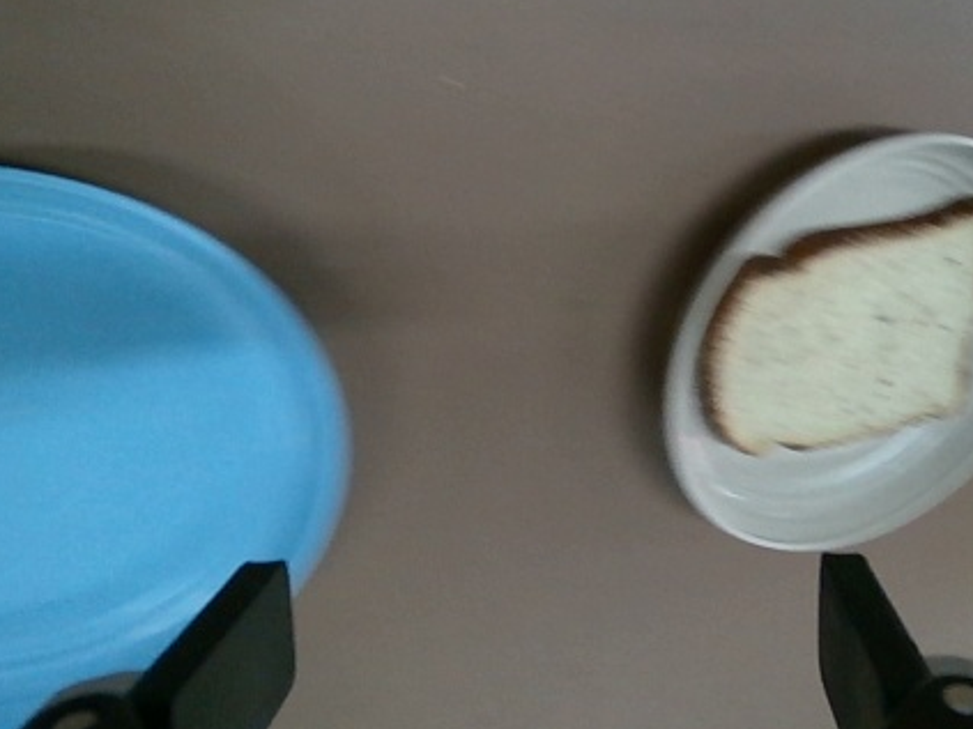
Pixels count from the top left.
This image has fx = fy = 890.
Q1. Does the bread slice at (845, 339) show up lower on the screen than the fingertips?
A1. No

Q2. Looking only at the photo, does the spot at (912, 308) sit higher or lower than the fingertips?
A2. Higher

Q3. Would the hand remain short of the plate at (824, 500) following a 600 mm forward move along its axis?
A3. No

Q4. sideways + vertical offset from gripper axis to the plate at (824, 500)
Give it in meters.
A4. Right: 0.106 m / down: 0.082 m

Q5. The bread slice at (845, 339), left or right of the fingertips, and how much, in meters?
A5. Right: 0.105 m

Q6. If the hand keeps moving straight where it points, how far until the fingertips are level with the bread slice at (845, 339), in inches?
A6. 8.4 in

